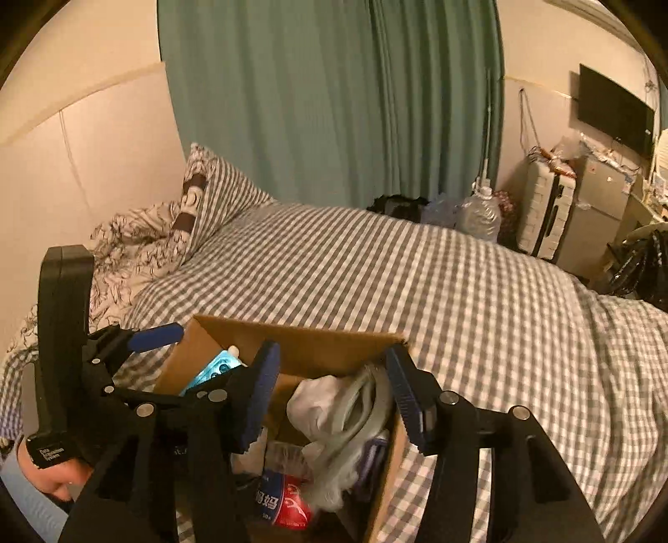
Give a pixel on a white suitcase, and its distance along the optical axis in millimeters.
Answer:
[547, 213], 1048 millimeters

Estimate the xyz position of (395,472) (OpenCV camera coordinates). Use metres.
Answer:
(0.037, 0.117, 0.121)

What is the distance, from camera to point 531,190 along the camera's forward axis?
1108 millimetres

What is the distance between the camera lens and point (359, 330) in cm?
31.0

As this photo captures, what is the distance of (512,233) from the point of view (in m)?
1.374

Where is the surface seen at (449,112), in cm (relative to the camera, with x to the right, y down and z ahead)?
(81.0, -118.1, 139.7)

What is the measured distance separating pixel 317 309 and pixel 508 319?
260mm

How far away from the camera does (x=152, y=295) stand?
35.9 cm

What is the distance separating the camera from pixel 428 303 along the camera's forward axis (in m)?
0.322

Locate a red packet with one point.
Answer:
(290, 506)

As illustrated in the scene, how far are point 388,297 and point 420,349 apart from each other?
0.288 feet

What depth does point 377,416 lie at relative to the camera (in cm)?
15.6

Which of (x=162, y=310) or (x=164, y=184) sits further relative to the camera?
(x=164, y=184)

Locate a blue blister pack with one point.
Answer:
(215, 370)

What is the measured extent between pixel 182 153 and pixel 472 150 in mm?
1792

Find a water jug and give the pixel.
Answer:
(478, 217)

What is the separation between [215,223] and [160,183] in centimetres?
25.1

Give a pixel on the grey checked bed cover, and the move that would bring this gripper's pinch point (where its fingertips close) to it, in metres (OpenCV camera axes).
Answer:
(418, 276), offset (0.121, -0.042, 0.231)

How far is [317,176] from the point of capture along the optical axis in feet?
4.060

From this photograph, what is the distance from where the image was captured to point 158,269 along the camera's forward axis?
39.1 centimetres

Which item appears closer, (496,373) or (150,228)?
(496,373)

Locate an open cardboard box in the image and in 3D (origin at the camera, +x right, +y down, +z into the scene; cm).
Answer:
(301,338), at (-2.7, 5.0, 21.2)

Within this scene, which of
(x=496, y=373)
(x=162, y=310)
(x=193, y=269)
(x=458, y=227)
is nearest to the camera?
(x=496, y=373)
